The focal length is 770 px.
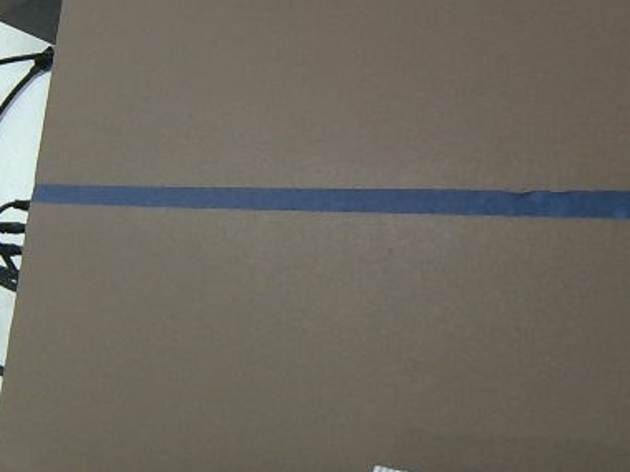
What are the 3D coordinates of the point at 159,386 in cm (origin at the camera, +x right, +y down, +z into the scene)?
(-7.0, 6.8, 35.8)

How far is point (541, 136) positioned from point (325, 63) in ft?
0.347

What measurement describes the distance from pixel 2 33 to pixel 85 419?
386 mm

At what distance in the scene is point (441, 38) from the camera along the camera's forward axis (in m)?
0.309

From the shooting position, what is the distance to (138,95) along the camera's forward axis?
1.298 ft

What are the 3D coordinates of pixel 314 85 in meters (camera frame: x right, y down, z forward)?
(0.000, -0.067, 0.339)

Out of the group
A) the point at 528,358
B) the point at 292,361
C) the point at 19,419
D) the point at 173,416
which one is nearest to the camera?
the point at 528,358

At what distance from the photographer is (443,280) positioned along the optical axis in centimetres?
29.2

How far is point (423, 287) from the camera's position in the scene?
29.7 cm

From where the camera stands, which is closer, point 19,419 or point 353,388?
point 353,388

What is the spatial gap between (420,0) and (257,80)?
8.5cm

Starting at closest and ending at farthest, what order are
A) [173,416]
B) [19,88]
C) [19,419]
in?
[173,416], [19,419], [19,88]

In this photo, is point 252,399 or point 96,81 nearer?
point 252,399

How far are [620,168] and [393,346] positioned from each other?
0.356 ft

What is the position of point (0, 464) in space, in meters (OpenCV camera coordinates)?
(-0.157, 0.114, 0.404)

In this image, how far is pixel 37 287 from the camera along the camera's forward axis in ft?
1.349

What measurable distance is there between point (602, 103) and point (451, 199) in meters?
0.067

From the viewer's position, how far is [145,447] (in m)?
0.357

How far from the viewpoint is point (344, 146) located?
0.326m

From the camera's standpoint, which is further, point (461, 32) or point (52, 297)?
point (52, 297)

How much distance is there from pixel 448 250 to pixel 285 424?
0.099 m

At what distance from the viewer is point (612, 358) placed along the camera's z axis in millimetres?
255

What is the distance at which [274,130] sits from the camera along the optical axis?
0.347m
